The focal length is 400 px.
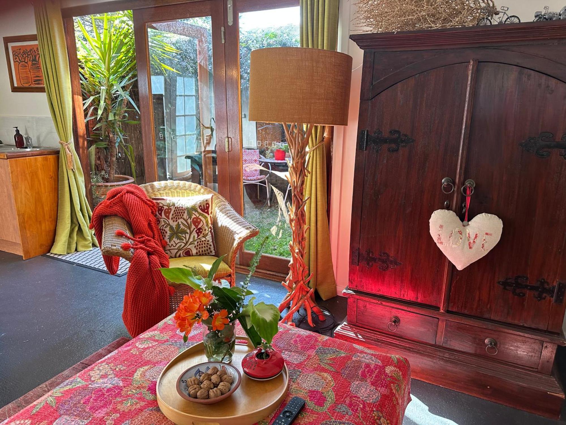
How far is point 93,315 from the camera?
2.61 metres

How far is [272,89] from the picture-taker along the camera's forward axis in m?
1.88

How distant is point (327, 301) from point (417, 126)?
147 centimetres

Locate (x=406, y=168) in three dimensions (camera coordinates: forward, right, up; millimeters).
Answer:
(1861, 579, 206)

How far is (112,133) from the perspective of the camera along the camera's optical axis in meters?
4.24

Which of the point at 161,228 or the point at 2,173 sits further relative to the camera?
the point at 2,173

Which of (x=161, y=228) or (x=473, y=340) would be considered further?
(x=161, y=228)

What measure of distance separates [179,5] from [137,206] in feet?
5.58

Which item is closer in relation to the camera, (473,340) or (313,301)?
(473,340)

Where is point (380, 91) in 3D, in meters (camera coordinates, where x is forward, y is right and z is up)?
(1.84, 0.45, 0.56)

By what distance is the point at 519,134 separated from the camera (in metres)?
1.63

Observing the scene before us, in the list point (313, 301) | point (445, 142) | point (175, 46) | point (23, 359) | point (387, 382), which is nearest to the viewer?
point (387, 382)

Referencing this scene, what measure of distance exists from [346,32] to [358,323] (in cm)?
175

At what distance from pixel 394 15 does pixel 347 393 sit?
160cm

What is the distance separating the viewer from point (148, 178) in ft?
11.7

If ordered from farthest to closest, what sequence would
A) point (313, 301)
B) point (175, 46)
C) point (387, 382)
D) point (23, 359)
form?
point (175, 46) → point (313, 301) → point (23, 359) → point (387, 382)

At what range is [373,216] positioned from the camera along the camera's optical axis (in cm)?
198

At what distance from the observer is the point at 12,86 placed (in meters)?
4.02

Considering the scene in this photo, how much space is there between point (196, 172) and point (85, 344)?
5.20 feet

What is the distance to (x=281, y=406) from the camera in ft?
3.90

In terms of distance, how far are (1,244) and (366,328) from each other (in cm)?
345

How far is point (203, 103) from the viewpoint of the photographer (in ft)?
10.3

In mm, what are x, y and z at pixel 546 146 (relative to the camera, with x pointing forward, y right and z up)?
(1599, 1059, 267)
